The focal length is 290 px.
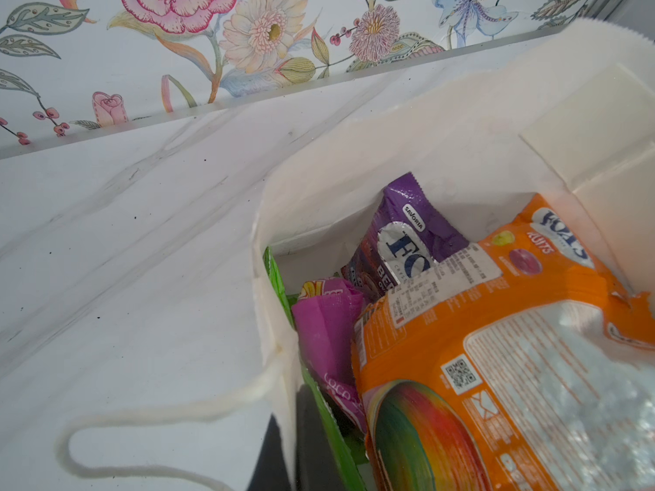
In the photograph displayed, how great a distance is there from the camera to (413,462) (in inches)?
5.38

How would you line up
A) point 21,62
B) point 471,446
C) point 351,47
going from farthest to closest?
point 351,47 > point 21,62 > point 471,446

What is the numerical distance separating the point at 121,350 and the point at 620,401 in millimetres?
389

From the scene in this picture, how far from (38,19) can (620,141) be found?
0.55 m

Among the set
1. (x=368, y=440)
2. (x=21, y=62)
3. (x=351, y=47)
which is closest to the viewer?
(x=368, y=440)

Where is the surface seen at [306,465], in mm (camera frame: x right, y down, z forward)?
(-5, 45, 65)

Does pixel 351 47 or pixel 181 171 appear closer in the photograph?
pixel 181 171

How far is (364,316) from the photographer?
19.4 centimetres

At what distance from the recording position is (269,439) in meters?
0.07

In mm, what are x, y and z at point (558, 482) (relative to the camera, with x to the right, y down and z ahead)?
(80, 77, 114)

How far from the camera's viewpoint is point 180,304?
33.3 centimetres

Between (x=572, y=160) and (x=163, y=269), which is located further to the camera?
(x=163, y=269)

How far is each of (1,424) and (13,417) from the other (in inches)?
0.43

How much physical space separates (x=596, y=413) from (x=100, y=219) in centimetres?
47.8

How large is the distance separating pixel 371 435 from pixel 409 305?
66 millimetres

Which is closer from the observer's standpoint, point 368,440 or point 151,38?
point 368,440

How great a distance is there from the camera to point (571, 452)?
0.11m

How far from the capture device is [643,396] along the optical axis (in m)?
0.11

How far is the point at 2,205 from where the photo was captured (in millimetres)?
356

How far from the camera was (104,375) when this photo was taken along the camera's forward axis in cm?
29.7

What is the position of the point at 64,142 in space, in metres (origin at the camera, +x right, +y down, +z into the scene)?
(-0.415, -0.153, 0.415)

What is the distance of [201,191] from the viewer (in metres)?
0.39

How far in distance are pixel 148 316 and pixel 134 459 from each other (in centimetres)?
13.1
